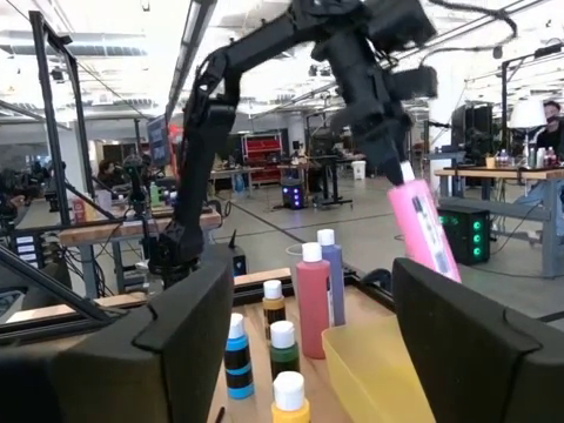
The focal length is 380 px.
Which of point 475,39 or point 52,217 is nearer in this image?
point 52,217

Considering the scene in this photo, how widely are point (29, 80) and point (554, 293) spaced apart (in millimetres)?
5698

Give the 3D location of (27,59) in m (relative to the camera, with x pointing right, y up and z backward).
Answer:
(-3.011, 1.802, -4.462)

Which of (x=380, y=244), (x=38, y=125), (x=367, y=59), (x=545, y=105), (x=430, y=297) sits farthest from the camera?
(x=38, y=125)

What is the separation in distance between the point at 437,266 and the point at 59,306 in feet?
2.415

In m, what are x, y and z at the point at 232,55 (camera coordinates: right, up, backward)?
(-0.076, 0.237, -0.578)

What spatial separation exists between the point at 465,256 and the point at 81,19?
4605 mm

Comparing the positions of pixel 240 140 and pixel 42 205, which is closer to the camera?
pixel 42 205

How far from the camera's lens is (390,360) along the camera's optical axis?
0.507 metres

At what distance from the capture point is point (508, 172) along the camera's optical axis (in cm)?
309.2

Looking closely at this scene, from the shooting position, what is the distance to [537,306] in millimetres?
2503

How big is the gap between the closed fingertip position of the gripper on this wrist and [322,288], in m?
0.434

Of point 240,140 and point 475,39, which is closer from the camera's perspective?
point 475,39

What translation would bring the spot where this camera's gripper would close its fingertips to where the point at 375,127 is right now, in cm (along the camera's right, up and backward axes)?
(10.0, 11.7, -34.1)

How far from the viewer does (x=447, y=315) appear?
0.255ft

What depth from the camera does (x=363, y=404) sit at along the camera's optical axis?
36.8cm

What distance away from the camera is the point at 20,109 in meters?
4.504

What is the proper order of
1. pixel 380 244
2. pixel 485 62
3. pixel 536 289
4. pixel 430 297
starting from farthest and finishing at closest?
pixel 485 62 > pixel 380 244 > pixel 536 289 > pixel 430 297

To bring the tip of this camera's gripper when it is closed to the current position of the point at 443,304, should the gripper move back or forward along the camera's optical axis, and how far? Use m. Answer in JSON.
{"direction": "back", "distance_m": 0.030}

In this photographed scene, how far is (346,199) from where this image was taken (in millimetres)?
5974

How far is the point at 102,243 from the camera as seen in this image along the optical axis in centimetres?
182.2

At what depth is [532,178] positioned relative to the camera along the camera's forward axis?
292.6 centimetres

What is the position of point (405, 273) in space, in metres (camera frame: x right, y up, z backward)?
(0.031, -0.016, -0.097)

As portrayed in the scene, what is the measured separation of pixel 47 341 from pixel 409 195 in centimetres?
65.1

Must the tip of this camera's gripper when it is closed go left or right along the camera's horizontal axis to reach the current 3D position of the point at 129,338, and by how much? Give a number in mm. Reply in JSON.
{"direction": "left", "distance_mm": 35}

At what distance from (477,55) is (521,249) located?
7.326 feet

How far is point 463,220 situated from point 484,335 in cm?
378.0
